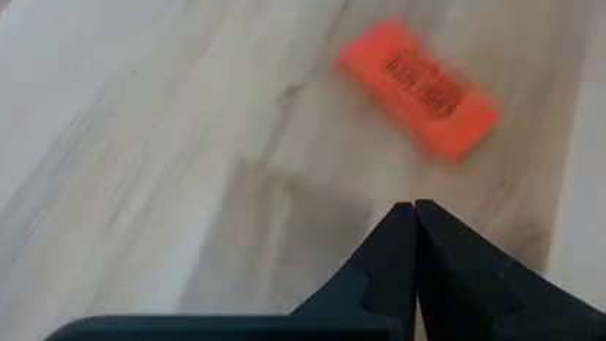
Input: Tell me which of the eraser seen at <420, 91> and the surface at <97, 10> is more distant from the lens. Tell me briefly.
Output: That would be the surface at <97, 10>.
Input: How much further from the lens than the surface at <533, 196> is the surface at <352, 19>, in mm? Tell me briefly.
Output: Around 28 mm deeper.
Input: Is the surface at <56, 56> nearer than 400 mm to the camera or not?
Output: Yep
